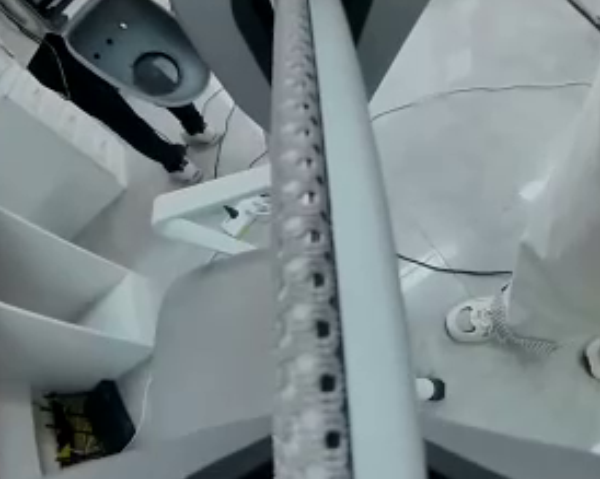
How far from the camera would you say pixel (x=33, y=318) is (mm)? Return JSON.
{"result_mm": 757}
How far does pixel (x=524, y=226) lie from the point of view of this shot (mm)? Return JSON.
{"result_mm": 802}
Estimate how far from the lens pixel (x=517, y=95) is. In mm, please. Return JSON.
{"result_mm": 976}
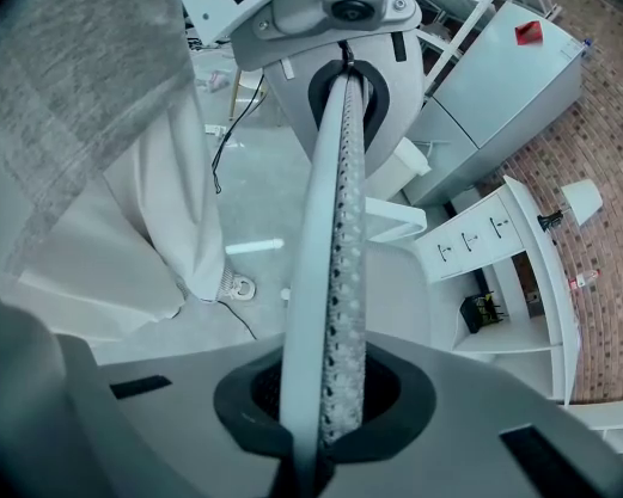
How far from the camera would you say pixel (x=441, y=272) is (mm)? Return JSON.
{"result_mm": 998}
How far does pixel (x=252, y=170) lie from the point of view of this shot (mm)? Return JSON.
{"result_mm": 1058}
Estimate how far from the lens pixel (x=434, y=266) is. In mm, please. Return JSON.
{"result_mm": 1046}
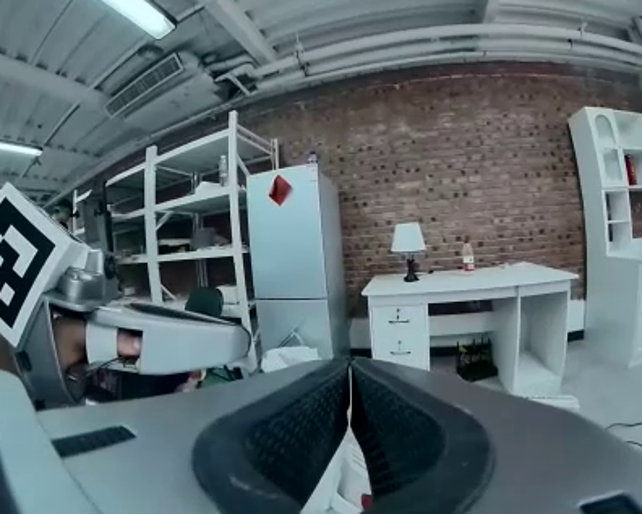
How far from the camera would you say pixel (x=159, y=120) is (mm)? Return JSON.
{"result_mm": 2404}
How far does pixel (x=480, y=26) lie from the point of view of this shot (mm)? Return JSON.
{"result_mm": 1132}
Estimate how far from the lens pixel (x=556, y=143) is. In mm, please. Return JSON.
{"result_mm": 1373}
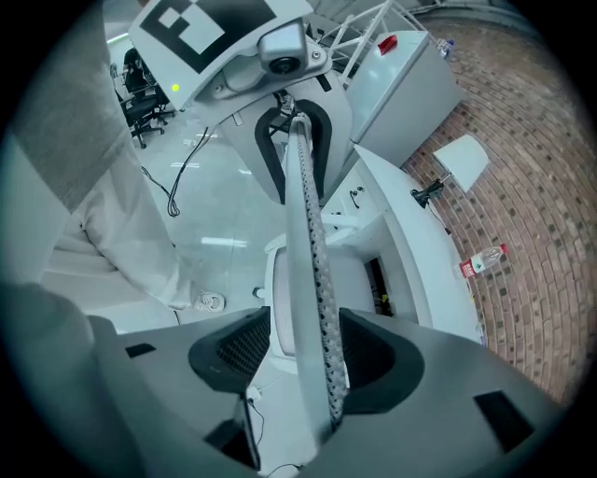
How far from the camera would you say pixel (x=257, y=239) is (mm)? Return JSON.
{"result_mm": 974}
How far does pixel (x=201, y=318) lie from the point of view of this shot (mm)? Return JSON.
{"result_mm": 639}
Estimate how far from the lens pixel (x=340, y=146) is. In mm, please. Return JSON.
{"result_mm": 97}
